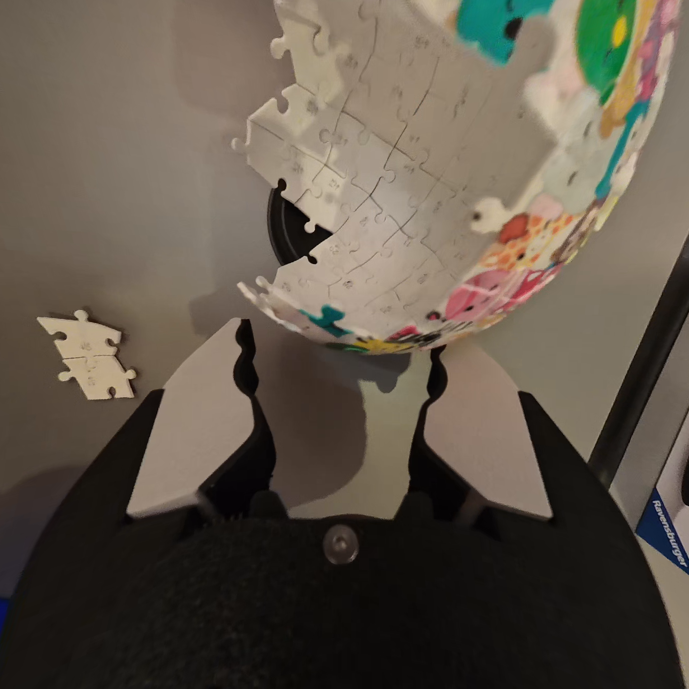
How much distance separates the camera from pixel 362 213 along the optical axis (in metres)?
0.135

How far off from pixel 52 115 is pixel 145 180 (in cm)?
5.3

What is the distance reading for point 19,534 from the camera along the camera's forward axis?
188 millimetres

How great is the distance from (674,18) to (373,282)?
0.075 metres

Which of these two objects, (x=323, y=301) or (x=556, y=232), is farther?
(x=323, y=301)

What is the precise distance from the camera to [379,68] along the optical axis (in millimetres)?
108

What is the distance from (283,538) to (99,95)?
0.223 metres

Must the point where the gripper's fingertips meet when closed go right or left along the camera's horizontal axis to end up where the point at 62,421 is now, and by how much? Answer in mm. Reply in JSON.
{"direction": "left", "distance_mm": 172}

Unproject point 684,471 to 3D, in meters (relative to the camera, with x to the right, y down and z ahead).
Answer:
(0.223, 0.083, 0.189)

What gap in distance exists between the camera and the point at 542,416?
0.258 feet

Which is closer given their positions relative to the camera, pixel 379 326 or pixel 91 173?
pixel 379 326

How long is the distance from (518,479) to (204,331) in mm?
168

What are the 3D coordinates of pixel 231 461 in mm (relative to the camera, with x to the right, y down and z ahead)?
(-26, 27, 66)

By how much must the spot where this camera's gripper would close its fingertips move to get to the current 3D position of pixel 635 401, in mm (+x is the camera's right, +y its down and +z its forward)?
(194, 48, 50)

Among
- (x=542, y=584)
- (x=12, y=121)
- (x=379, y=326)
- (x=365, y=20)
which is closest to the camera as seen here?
(x=542, y=584)

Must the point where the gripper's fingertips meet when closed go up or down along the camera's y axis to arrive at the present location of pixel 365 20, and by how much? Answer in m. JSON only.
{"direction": "up", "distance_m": 0.102}

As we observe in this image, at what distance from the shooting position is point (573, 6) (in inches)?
1.41

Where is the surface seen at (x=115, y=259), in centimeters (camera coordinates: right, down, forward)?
(-13.0, -4.8, 16.4)

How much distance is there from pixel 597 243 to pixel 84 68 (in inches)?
11.69

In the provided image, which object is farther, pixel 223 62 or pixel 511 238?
pixel 223 62

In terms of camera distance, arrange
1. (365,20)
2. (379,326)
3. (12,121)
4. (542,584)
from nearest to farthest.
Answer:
(542,584)
(379,326)
(365,20)
(12,121)

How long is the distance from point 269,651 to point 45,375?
0.709ft

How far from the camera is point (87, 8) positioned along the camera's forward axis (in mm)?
143

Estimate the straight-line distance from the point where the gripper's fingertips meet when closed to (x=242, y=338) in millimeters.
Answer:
51

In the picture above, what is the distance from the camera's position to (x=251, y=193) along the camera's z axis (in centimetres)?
16.1

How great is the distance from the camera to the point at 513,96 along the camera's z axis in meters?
0.041

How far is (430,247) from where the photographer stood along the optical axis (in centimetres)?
9.6
